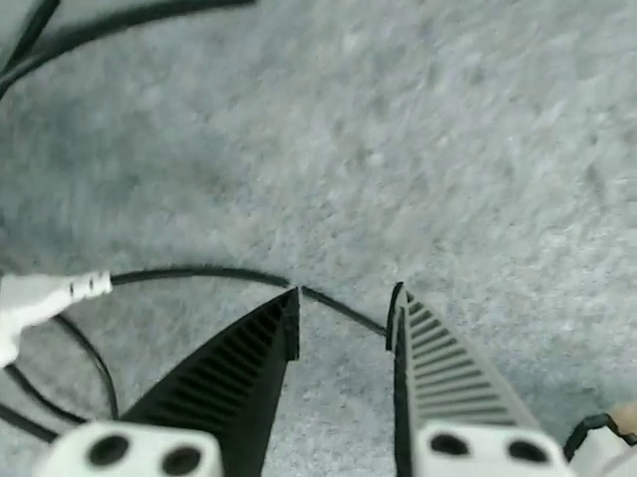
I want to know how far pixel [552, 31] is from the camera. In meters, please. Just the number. 0.153
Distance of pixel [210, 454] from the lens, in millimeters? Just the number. 71
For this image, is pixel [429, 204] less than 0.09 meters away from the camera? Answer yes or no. No.
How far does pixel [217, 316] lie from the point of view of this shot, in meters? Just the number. 0.202
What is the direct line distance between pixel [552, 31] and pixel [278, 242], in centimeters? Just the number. 12.5
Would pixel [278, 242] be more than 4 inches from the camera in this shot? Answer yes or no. Yes.
